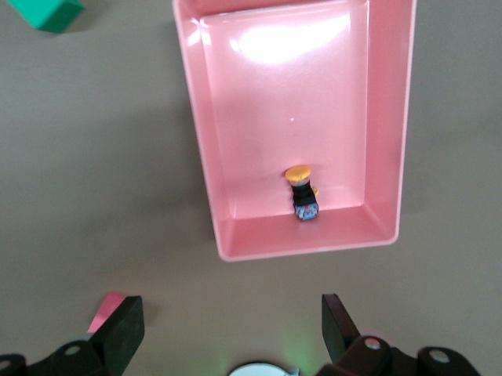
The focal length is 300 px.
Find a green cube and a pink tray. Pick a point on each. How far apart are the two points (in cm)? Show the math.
Green cube: pixel (52, 16), depth ≈ 35.0 cm
Pink tray: pixel (299, 82), depth ≈ 42.0 cm
Offset in the image plane ≈ 30.2 cm
Depth offset = 42.0 − 35.0 = 7.0 cm
Straight-line distance = √(offset in the image plane² + depth offset²) = √(30.2² + 7.0²) = 31.0 cm
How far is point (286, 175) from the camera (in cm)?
45.9
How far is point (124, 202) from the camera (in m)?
0.490
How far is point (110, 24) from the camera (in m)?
0.391
